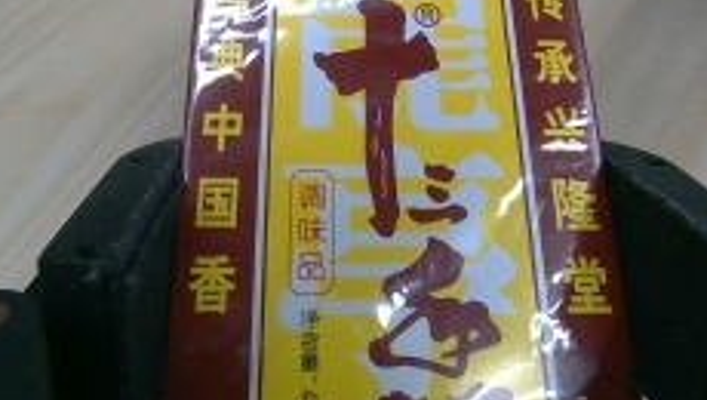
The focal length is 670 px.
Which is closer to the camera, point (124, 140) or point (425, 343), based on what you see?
point (425, 343)

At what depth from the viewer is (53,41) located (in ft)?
0.64

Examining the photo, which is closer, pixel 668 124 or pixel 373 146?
pixel 373 146

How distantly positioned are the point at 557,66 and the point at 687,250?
28mm

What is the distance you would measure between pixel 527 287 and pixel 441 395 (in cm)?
1.6

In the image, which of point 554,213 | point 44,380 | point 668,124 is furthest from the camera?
point 668,124

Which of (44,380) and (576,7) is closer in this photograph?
(44,380)

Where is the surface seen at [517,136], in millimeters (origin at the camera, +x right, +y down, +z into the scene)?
(20, -8, 83)

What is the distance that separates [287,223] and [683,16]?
0.524 ft

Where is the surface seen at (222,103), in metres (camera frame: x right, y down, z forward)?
(-0.017, -0.012, 0.083)

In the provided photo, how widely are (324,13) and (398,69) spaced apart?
0.01 meters

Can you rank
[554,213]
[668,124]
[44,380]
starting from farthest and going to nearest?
1. [668,124]
2. [554,213]
3. [44,380]

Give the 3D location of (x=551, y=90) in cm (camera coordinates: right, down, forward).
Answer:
(2.5, -1.4, 8.5)

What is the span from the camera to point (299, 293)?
0.08 m

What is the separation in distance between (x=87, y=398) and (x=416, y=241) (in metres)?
0.04

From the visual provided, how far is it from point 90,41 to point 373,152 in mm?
144

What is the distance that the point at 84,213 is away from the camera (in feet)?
0.24

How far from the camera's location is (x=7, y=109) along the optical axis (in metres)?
0.18

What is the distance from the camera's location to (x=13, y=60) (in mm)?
191

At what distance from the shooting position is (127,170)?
82 mm

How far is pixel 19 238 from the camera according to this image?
16.7 cm

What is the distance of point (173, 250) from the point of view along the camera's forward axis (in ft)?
0.26

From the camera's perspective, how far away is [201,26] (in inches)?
3.42
